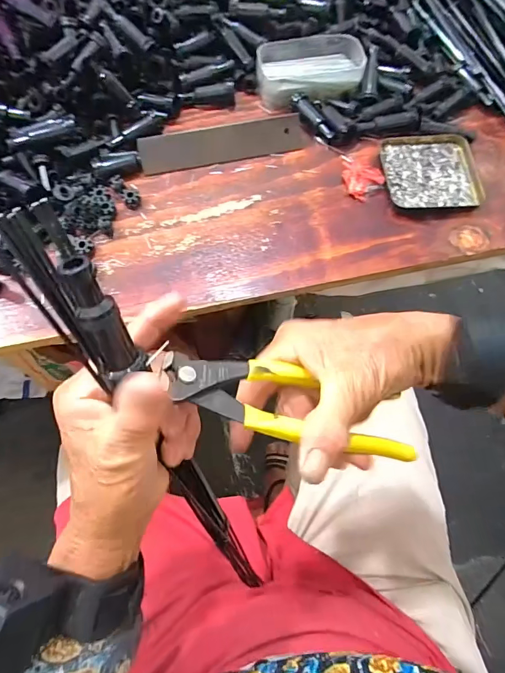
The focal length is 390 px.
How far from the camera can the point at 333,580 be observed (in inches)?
16.24

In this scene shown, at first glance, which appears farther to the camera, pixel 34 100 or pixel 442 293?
pixel 442 293

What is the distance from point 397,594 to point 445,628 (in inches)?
1.88

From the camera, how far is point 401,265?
1.274ft

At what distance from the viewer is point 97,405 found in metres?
0.213

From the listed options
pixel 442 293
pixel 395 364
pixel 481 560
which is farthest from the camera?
pixel 442 293

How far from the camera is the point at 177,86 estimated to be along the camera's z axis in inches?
18.24

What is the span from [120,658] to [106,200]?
38.3 centimetres

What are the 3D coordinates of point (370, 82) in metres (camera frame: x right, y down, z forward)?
(0.135, -0.291, 0.452)

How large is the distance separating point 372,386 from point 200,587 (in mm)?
360

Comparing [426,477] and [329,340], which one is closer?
[329,340]

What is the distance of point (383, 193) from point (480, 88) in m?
0.187

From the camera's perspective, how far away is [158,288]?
377mm

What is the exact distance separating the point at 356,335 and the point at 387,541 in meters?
0.287

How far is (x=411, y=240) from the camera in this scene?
0.399 metres

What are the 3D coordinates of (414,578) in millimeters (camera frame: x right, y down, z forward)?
(164, 244, 397)

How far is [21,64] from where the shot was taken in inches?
15.94

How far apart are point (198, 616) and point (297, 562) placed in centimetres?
13.0

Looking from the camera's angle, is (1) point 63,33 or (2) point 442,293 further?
(2) point 442,293

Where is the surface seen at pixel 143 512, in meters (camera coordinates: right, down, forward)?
(-0.065, 0.105, 0.235)

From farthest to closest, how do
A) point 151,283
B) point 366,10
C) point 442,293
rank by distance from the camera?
point 442,293, point 366,10, point 151,283

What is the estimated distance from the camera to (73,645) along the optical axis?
219mm

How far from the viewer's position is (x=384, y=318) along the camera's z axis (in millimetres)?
248
